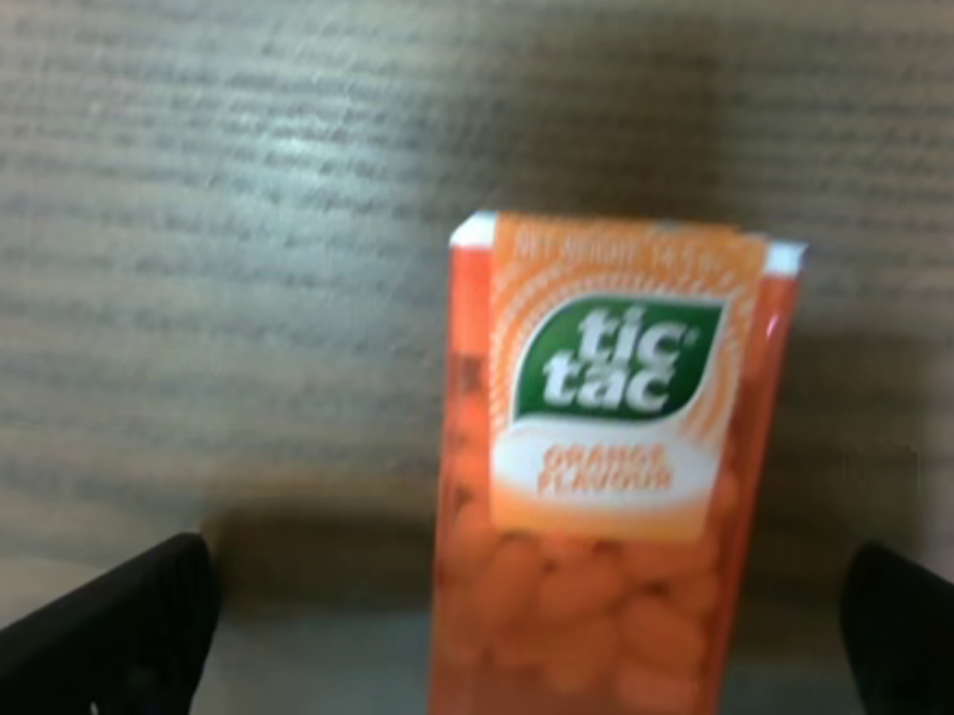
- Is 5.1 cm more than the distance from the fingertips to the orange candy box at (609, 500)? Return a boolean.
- True
